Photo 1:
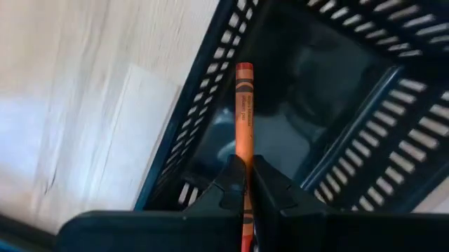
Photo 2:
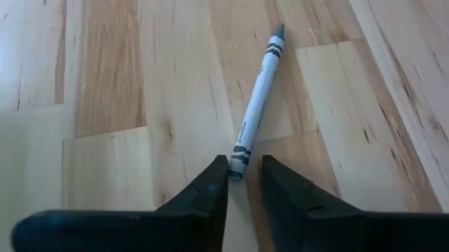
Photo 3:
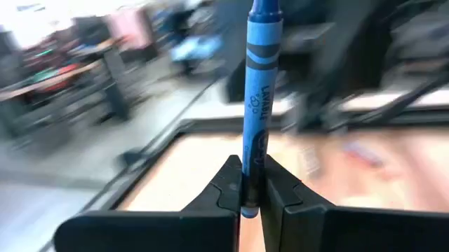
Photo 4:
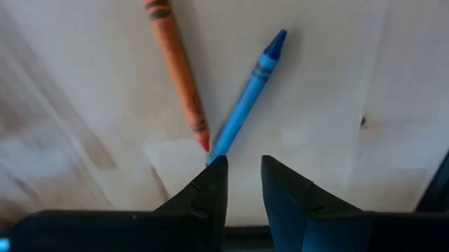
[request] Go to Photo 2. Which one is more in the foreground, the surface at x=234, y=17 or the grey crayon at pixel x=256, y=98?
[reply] The grey crayon at pixel x=256, y=98.
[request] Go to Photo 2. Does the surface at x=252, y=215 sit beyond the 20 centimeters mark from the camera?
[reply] No.
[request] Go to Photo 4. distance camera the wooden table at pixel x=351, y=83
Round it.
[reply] 11 centimeters.
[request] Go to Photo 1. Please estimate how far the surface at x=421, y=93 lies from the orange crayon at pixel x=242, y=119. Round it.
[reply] 9 centimeters.
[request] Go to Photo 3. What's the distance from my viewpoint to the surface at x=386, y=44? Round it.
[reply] 11 centimeters.
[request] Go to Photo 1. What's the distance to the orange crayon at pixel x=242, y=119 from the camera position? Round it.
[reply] 10 centimeters.
